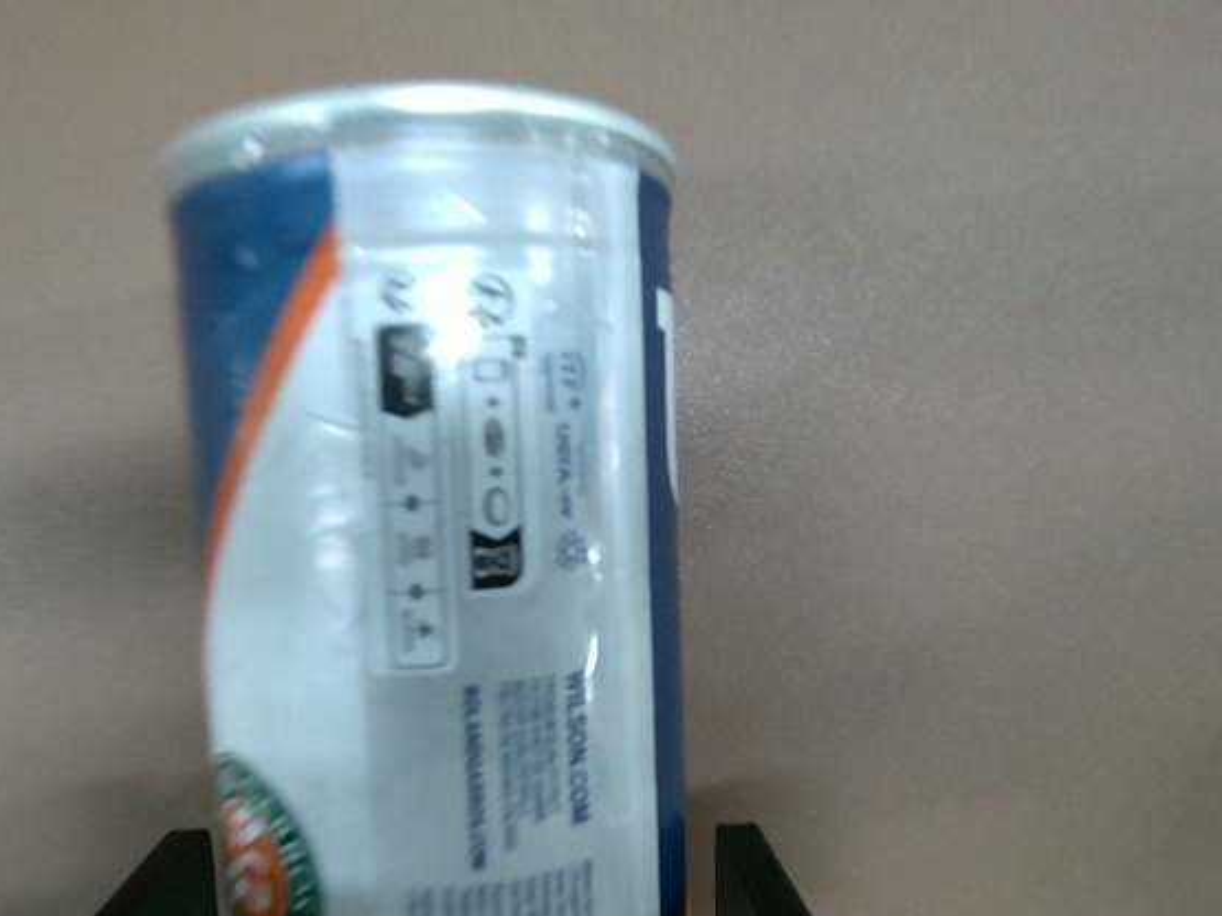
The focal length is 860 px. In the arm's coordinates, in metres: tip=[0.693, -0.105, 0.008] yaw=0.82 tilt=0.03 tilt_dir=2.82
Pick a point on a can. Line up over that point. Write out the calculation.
Can: pixel (426, 302)
Where the gripper would land: (466, 842)
Gap right in the picture ≈ 0.002 m
Gap up in the picture ≈ 0.091 m
Picture right, in the arm's axes = (cos(yaw), sin(yaw)) = (cos(0.82), sin(0.82)) = (0.682, 0.731)
Picture up, in the arm's axes = (-sin(yaw), cos(yaw)) = (-0.731, 0.682)
Move = gap right · picture right + gap up · picture up = 0.002 · (0.682, 0.731) + 0.091 · (-0.731, 0.682) = (-0.065, 0.064) m
Goal = tip + move = (0.693, -0.105) + (-0.065, 0.064) = (0.628, -0.041) m
Length of the move = √((-0.065)² + 0.064²) = 0.091 m
Lined up before moving (within 0.02 m)? 0.091 ≥ 0.02, so no
